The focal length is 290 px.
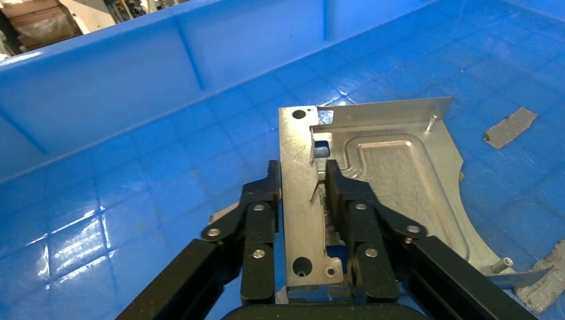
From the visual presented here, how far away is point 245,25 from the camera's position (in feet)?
1.03

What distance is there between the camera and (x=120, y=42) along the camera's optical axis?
0.860 feet

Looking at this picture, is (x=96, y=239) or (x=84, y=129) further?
(x=84, y=129)

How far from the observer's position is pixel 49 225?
0.26 meters

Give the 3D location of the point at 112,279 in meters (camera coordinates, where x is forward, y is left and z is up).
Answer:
(0.221, 0.131, -0.089)

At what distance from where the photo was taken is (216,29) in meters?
0.30

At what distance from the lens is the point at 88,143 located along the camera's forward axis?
1.022ft

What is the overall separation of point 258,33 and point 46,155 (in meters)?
0.26

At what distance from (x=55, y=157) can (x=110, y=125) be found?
0.07 meters

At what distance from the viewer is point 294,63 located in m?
0.38

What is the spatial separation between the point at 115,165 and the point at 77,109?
6.5cm

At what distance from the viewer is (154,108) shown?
0.33m

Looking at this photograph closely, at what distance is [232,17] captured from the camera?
301mm

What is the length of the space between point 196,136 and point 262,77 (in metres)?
0.12

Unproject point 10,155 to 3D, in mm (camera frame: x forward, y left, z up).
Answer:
(280, 266, 8)

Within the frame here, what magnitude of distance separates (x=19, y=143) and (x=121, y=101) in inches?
3.93

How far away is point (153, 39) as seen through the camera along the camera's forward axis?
274 millimetres

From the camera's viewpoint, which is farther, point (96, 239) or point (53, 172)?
point (53, 172)

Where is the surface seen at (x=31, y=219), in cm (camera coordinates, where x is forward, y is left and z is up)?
(26.2, 23.0, -5.1)

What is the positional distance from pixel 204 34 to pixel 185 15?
27 millimetres
